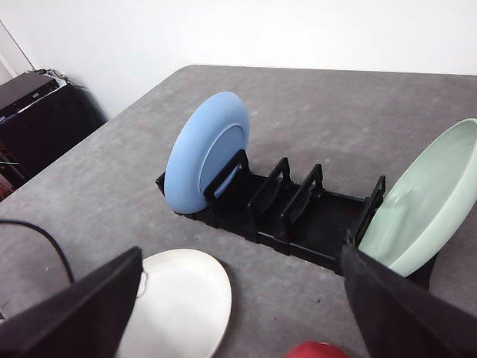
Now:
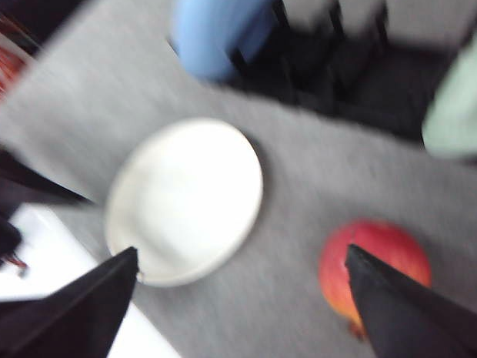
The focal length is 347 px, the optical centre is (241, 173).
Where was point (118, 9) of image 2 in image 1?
[110, 148]
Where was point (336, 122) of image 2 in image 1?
[289, 256]
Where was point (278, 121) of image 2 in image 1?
[242, 252]
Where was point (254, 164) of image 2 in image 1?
[220, 290]
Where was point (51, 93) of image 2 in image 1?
[34, 215]
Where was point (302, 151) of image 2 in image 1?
[262, 279]
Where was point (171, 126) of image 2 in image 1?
[147, 252]
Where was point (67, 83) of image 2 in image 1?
[52, 207]
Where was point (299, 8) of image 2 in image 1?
[261, 164]
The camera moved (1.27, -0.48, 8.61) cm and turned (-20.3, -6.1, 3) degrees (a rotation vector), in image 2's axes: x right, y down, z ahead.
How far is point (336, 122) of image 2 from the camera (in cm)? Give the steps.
Match in image 1: (289, 256)
Lens distortion: small
Without the rotation = (289, 256) rotated by (20.3, 6.1, -3) degrees = (327, 128)
Disparity in x = 327 - 336 = -9 px, too small to triangulate
Depth ≈ 38.8 cm
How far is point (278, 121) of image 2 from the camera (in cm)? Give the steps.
Match in image 1: (242, 252)
Lens distortion: small
Without the rotation = (242, 252) rotated by (20.3, 6.1, -3) degrees = (280, 126)
Disparity in y = 126 - 121 = 5 px, too small to triangulate
Depth ≈ 42.3 cm
